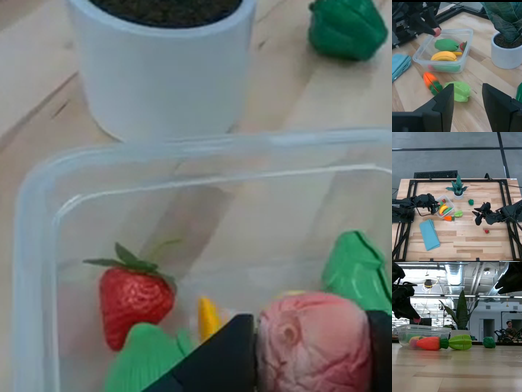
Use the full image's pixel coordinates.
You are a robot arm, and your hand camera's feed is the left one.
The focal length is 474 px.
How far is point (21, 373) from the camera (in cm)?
12.7
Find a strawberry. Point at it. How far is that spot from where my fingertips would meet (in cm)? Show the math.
Where the fingertips would meet: pixel (307, 333), depth ≈ 11.0 cm
Strawberry: pixel (133, 299), depth ≈ 18.4 cm
Forward = object depth - fingertip depth = 18.4 - 11.0 = 7.4 cm
Right of the fingertips ≈ -6.1 cm
Down from the fingertips ≈ 0.0 cm
Total distance = √(forward² + right² + down²) = √(7.4² + (-6.1)² + 0.0²) = 9.6 cm
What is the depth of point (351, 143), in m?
0.20
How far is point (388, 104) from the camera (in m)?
0.33
